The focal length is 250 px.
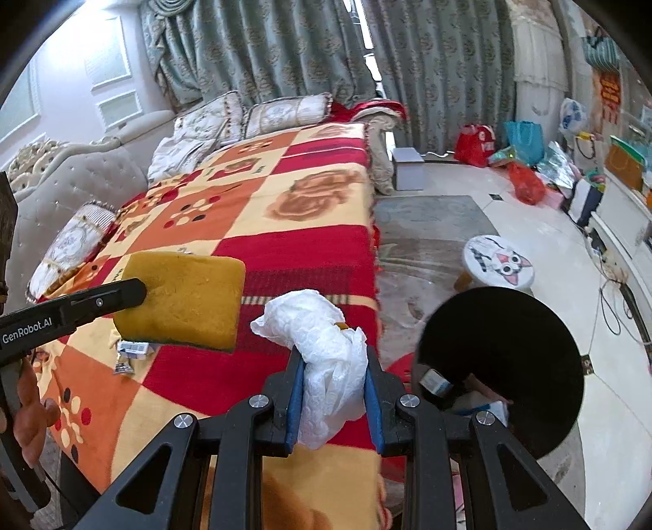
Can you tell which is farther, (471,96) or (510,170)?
(471,96)

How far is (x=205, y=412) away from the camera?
19.0 centimetres

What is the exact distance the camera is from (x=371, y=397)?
0.09m

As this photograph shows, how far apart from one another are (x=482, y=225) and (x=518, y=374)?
103.0 cm

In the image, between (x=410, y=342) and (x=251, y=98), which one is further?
(x=251, y=98)

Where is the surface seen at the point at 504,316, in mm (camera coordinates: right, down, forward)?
(218, 33, 255)

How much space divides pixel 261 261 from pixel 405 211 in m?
1.08

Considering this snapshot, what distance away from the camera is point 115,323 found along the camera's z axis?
13.2 centimetres

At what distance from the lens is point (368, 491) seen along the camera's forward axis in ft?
0.44

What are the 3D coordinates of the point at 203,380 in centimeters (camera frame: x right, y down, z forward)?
(-12.1, 8.9, 21.3)

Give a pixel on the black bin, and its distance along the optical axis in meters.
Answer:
(501, 367), 0.292 meters

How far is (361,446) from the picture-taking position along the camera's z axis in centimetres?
15.8

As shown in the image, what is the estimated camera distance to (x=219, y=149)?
152.5 cm

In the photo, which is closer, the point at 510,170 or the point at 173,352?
the point at 173,352

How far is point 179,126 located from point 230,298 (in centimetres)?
230.9

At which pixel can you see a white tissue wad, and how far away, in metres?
[326,351], 0.099 metres

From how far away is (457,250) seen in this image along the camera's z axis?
0.96 m

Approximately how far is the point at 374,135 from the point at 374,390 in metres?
1.33

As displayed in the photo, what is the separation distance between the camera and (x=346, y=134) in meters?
0.74
